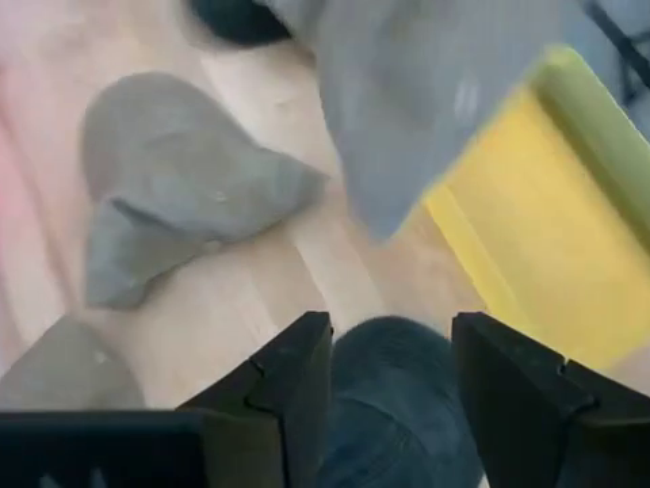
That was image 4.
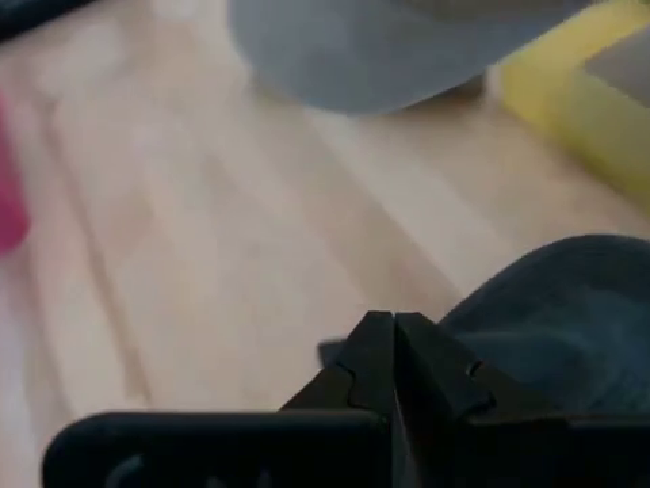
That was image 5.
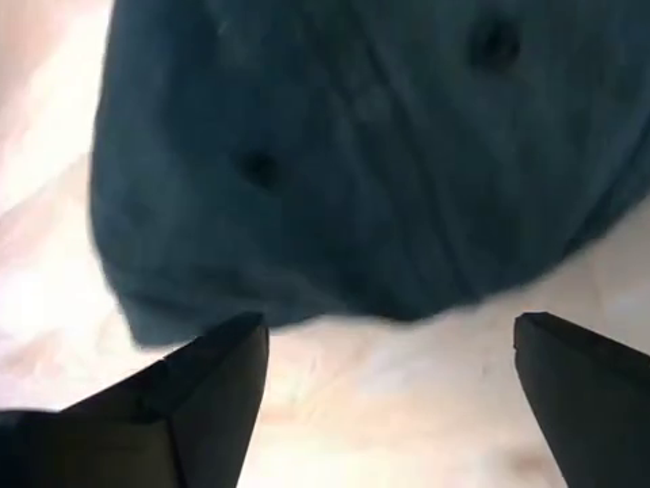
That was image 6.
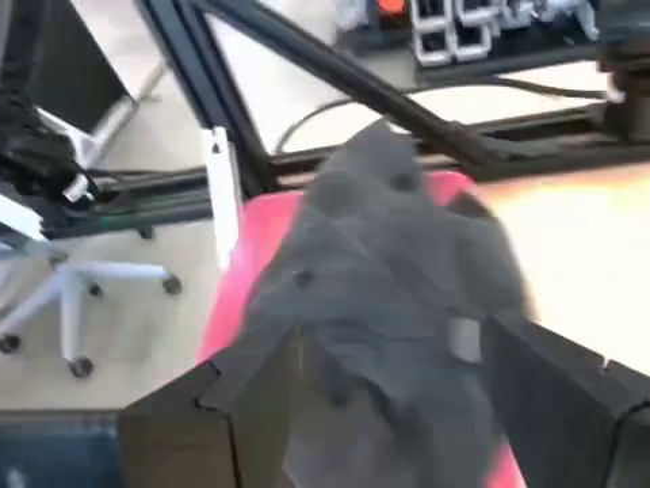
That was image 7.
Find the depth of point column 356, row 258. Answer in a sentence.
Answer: The camera is 16.6 cm from point column 356, row 258.
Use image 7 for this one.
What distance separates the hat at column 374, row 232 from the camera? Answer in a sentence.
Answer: The camera is 16.9 cm from the hat at column 374, row 232.
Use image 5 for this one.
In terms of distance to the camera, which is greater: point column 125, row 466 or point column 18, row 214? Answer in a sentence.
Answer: Point column 18, row 214 lies farther out.
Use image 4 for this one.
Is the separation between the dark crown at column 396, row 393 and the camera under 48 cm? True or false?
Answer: true
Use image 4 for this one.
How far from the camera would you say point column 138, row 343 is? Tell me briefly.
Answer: Looks like 37.3 cm.
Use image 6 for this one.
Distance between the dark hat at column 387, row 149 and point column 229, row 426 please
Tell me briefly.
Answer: 8.1 cm
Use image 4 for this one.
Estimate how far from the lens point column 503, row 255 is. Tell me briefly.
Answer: Around 39.9 cm.
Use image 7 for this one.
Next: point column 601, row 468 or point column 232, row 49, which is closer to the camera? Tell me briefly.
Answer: Point column 601, row 468, by the look of it.
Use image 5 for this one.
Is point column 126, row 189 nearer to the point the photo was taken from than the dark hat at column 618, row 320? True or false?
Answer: false
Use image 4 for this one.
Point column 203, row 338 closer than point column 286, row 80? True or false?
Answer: true
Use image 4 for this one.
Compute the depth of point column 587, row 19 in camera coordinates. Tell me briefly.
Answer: Roughly 152.6 cm from the viewpoint.
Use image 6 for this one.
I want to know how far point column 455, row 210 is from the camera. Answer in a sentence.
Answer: The camera is 11.9 cm from point column 455, row 210.
